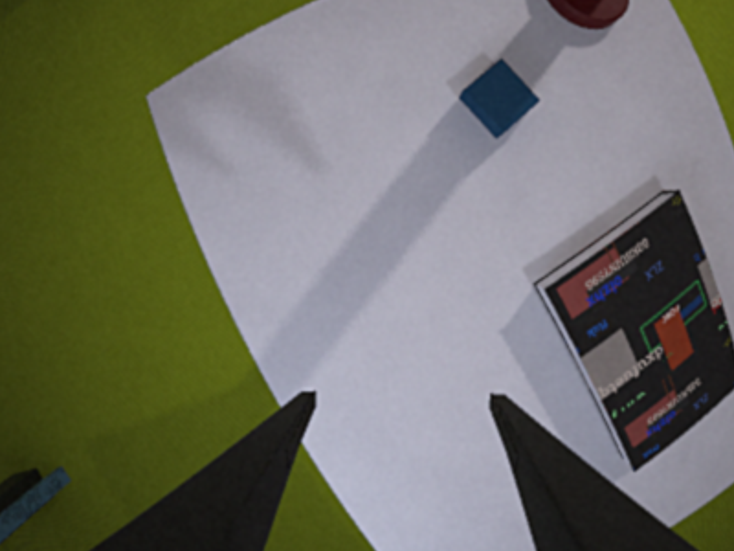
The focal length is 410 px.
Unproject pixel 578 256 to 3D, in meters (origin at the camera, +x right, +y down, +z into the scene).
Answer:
(0.185, -0.015, 0.328)

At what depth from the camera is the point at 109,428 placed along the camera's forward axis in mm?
1365

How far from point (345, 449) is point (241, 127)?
1.024 feet

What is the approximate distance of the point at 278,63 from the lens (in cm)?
32.7

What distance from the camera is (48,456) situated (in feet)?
4.74

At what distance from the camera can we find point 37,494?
1.23 meters

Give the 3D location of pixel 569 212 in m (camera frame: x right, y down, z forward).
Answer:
(0.176, -0.054, 0.327)

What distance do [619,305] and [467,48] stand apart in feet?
0.85

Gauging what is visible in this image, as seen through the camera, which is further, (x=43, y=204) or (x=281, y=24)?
(x=43, y=204)

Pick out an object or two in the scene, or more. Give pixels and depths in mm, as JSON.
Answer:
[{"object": "block", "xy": [498, 98], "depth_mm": 293}, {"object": "book", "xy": [646, 327], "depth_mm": 309}]

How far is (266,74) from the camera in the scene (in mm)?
329

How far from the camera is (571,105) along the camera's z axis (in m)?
0.31

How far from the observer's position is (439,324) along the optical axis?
1.151 ft

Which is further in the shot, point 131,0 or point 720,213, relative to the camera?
point 131,0

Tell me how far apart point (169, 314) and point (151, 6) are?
107.9cm

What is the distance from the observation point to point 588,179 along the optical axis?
1.053 ft

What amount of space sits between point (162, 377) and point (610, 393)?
4.510ft
